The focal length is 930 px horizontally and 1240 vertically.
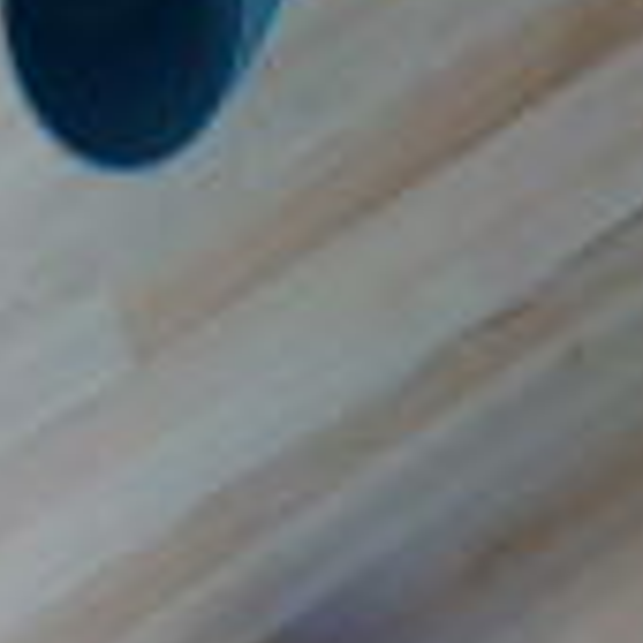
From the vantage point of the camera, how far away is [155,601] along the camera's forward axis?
0.483m

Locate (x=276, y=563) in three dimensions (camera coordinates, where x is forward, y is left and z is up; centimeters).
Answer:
(50.4, 2.5, -9.8)

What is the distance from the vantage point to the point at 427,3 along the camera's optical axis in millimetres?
425

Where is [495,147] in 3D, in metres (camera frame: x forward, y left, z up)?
(0.465, -0.086, 0.064)

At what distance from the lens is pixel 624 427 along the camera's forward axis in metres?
0.564

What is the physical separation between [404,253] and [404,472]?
0.329 feet

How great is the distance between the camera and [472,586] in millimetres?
566

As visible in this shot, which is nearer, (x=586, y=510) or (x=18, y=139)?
(x=18, y=139)

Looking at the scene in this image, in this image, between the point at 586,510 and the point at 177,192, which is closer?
the point at 177,192

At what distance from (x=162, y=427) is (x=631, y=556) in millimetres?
323

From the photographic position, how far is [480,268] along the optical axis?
48.7cm

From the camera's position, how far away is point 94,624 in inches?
18.66

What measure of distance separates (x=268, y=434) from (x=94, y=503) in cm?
8.9

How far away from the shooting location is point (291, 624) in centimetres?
52.3

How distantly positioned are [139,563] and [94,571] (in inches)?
0.90

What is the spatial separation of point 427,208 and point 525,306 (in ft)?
0.264

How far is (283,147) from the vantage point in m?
0.424

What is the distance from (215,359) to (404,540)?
15.2 cm

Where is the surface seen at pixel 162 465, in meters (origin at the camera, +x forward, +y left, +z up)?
(0.457, 0.078, -0.053)

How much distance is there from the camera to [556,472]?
0.557 m

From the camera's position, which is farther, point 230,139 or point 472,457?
point 472,457
